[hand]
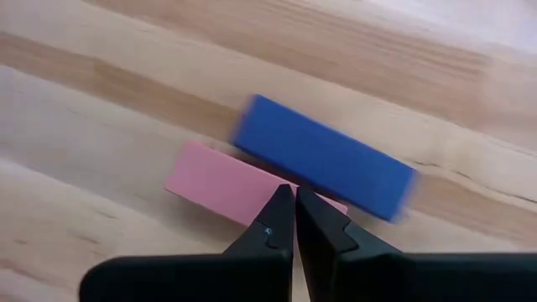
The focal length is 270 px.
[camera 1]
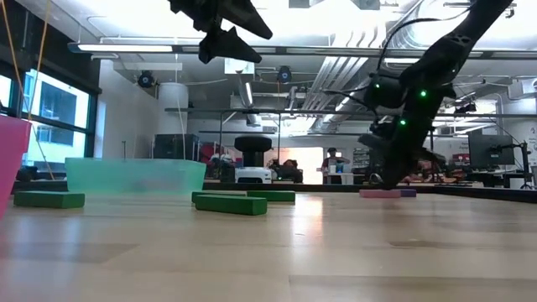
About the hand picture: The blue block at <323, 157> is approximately 2.3 centimetres in width.
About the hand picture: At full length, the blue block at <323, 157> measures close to 6.9 centimetres.
